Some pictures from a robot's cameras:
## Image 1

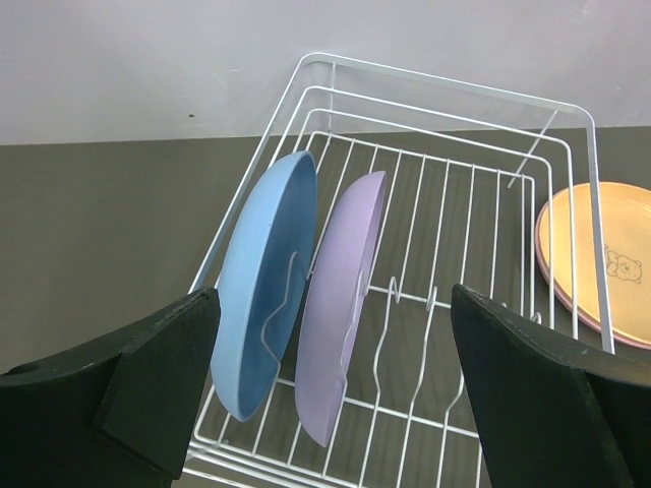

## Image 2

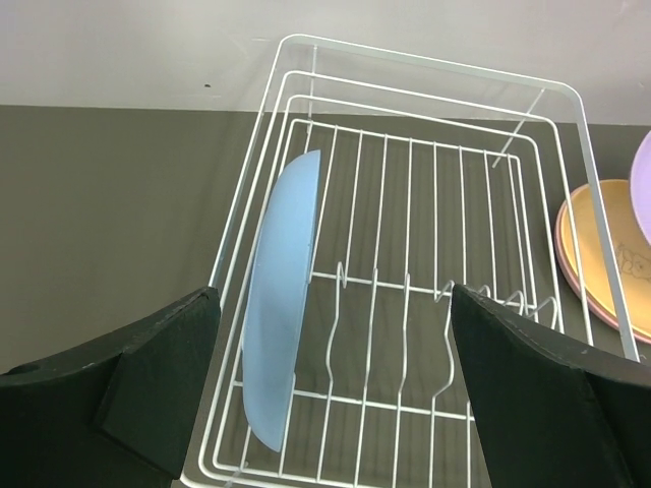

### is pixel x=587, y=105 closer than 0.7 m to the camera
yes

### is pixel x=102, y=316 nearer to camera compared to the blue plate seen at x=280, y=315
no

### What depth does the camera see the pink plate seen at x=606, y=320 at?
About 0.389 m from the camera.

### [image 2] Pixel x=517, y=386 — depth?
It's about 0.094 m away.

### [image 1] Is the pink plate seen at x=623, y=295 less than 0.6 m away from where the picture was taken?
yes

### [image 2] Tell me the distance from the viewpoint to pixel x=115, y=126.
The camera is 0.457 m from pixel x=115, y=126.

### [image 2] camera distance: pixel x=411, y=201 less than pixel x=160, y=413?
no

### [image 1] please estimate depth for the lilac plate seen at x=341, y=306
0.212 m, roughly.

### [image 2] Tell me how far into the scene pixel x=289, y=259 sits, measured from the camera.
Roughly 0.201 m from the viewpoint.

